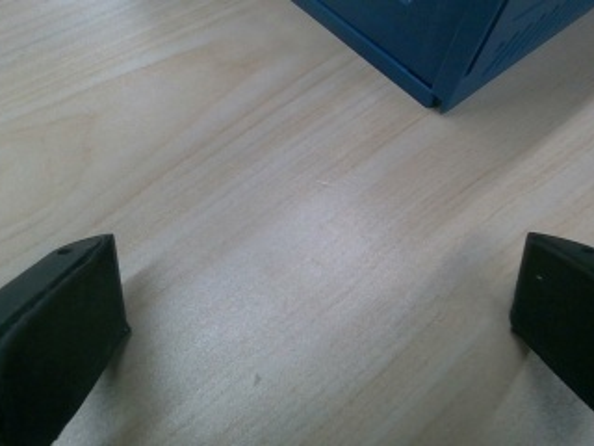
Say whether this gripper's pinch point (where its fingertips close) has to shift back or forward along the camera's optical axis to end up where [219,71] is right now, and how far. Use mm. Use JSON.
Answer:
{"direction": "forward", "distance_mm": 25}

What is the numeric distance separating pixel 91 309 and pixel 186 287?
0.03 meters

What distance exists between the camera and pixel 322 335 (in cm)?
10.0

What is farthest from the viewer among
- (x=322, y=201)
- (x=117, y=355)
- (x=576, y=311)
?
(x=322, y=201)

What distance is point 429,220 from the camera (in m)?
0.12

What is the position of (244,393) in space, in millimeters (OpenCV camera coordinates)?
(-12, 40, 93)

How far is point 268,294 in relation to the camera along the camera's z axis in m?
0.10

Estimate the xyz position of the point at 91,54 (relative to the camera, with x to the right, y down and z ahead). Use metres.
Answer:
(-0.074, -0.060, 0.140)

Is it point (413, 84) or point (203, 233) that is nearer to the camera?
point (203, 233)

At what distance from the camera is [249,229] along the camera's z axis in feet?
0.37

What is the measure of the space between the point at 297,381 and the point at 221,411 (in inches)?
0.74

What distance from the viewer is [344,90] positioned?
0.446 feet

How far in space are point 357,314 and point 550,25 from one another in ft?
0.38

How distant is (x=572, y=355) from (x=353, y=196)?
0.06m

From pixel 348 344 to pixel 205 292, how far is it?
0.04m

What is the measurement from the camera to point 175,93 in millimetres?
133

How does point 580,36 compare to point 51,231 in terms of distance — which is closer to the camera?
point 51,231

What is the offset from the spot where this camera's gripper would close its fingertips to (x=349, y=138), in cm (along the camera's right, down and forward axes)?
(1.3, -3.4, 1.4)

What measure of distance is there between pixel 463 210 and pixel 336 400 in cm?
6.3

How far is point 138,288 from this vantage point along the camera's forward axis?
0.338 feet

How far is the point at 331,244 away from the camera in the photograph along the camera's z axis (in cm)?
11.1

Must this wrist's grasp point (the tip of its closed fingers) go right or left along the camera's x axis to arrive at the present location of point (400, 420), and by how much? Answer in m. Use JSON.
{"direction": "right", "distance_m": 0.020}

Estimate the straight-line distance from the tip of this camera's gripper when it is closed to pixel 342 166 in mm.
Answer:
28

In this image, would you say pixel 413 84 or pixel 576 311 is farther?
pixel 413 84

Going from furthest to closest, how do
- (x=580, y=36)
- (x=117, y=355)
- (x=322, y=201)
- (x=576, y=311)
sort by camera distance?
(x=580, y=36)
(x=322, y=201)
(x=117, y=355)
(x=576, y=311)

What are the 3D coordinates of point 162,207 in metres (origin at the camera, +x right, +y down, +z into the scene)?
(-0.039, -0.005, 0.114)

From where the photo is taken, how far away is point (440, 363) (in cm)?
9.9
